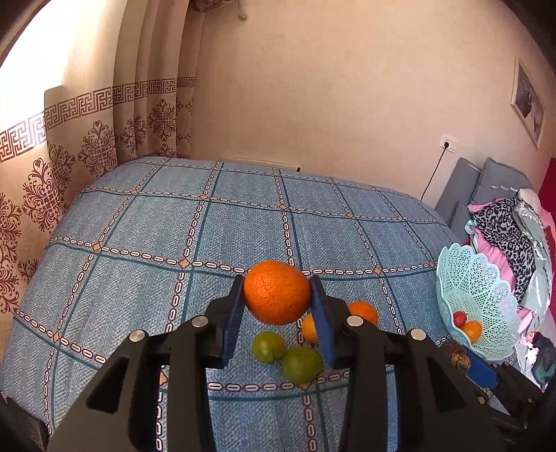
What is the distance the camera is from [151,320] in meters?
0.168

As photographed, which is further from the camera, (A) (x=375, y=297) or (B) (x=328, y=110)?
(B) (x=328, y=110)

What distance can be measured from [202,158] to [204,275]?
1013 millimetres

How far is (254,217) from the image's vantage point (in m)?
0.320

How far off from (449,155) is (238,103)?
141.1 centimetres

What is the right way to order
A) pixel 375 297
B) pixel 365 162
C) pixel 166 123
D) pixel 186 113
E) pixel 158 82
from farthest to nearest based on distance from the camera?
pixel 365 162 > pixel 186 113 > pixel 166 123 > pixel 158 82 > pixel 375 297

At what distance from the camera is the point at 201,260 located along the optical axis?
0.235 metres

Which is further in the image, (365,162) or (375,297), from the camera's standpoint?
(365,162)

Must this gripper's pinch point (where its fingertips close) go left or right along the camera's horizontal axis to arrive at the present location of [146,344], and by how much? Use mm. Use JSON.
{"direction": "left", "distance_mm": 48}

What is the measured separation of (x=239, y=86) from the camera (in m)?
0.852

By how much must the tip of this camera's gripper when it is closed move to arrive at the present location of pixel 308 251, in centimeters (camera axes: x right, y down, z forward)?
(4.5, -0.3, 15.6)

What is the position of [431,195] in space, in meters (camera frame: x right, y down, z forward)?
(1.156, -0.246, 1.266)

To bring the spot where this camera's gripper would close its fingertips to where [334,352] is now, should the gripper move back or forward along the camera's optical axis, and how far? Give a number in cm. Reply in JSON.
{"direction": "back", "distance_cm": 6.4}

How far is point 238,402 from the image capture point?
0.135 meters

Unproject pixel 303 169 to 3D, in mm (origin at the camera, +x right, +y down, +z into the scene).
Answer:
(157, -328, 1148)

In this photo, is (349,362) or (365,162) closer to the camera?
(349,362)

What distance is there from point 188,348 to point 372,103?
1.224 meters

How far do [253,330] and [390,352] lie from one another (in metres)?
0.154

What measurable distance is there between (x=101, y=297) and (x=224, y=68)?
1040 mm

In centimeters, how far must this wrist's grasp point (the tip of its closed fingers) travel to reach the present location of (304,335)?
8.9

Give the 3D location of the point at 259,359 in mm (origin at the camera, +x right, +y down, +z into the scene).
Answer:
(-13, 112, 158)

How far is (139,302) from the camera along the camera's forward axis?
0.176 m

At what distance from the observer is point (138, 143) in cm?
50.5

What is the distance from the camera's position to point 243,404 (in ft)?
0.440

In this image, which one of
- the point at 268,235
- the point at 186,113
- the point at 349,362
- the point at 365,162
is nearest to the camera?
the point at 349,362

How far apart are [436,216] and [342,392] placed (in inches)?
20.29

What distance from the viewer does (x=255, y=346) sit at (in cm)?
16.2
